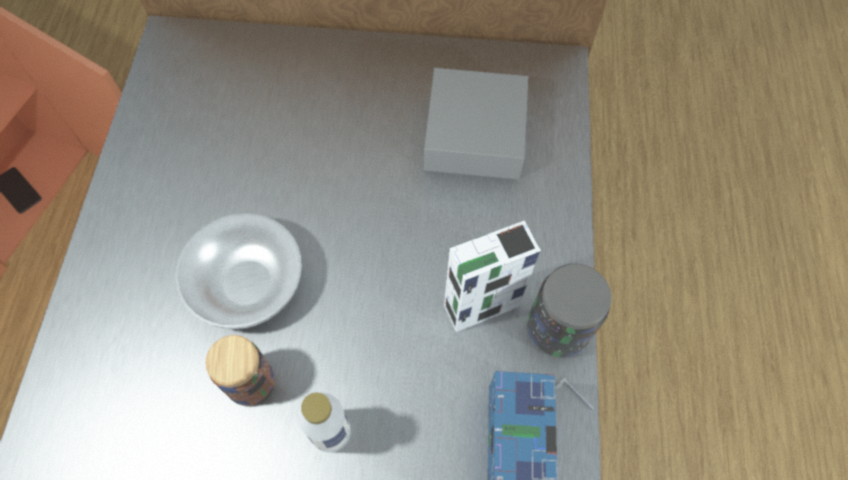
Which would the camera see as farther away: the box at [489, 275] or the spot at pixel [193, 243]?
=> The spot at pixel [193, 243] sits farther back.
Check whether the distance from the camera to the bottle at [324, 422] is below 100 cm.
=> Yes
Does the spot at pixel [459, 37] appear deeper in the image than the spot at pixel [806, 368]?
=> No
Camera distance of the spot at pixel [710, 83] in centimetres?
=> The camera is 208.9 cm from the spot at pixel [710, 83].
